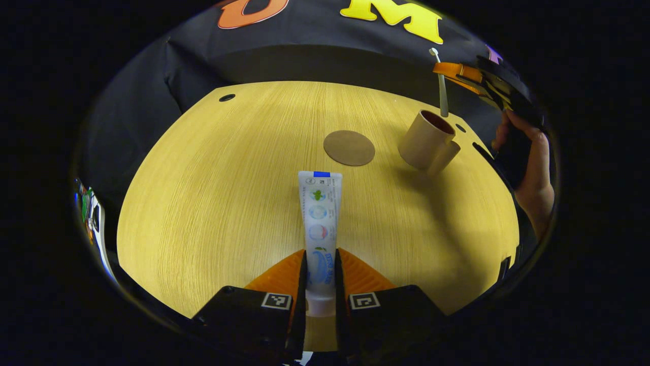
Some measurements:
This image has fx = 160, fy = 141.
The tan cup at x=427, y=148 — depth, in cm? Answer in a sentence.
The range from the camera to the tan cup at x=427, y=148 is 23.4 cm.
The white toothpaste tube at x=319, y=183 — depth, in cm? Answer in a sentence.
The range from the camera to the white toothpaste tube at x=319, y=183 is 13.3 cm.
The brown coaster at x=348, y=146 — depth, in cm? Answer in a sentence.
The range from the camera to the brown coaster at x=348, y=146 is 28.6 cm.
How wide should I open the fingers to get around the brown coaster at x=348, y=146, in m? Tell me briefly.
The width of the brown coaster at x=348, y=146 is 0.097 m.
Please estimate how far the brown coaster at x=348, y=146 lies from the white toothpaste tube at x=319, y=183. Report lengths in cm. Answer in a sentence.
The brown coaster at x=348, y=146 and the white toothpaste tube at x=319, y=183 sit about 18.1 cm from each other.
